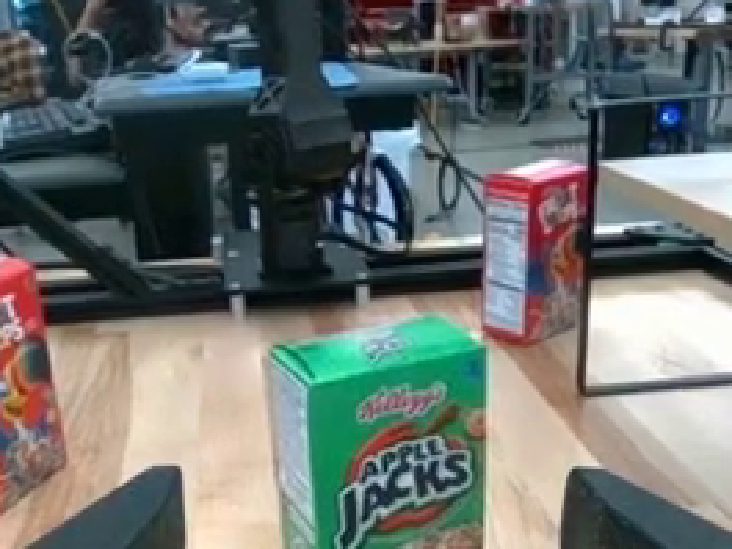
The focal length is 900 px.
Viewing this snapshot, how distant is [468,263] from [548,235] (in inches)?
7.16

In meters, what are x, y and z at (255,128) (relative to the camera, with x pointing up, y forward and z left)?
(0.119, 0.749, 0.093)

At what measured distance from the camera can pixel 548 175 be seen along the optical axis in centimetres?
64.5

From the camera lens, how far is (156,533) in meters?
0.085

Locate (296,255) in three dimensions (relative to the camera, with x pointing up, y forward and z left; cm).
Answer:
(1.6, 78.4, 6.2)

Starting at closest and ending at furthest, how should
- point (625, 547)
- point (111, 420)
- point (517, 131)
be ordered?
point (625, 547), point (111, 420), point (517, 131)

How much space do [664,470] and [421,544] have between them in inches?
7.66

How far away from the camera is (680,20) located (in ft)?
13.247

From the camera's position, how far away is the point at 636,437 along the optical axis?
518mm

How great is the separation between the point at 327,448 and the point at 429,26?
14.167ft

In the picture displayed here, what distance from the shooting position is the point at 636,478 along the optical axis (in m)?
0.472

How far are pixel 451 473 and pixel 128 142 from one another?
0.909m

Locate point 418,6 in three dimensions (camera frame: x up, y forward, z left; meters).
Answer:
(1.253, 4.386, -0.235)

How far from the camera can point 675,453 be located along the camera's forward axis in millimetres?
496

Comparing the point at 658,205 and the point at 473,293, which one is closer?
the point at 658,205

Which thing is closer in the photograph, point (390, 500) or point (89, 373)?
point (390, 500)

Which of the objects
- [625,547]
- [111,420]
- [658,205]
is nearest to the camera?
[625,547]

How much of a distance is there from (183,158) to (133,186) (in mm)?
77

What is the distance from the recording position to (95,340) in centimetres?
67.7

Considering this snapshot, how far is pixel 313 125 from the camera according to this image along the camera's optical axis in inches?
29.42

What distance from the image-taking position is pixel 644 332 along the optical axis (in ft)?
2.241

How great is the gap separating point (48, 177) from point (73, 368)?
618mm

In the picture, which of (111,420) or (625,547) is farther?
(111,420)
